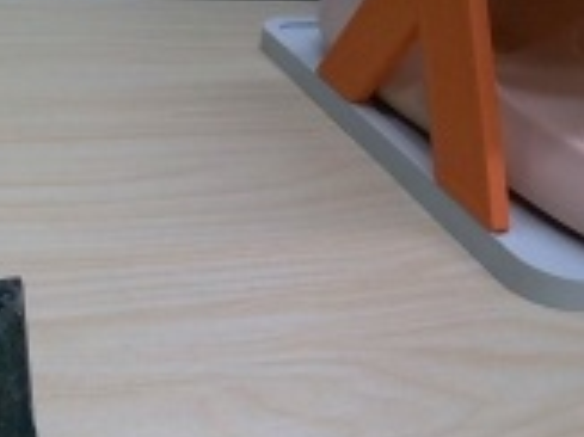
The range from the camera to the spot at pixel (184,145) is 12.8 inches.
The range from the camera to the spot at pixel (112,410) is 7.5 inches.
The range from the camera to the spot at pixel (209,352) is 8.5 inches.
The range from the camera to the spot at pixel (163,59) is 16.0 inches.
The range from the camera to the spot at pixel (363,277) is 10.1 inches.
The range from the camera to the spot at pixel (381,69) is 13.0 inches.
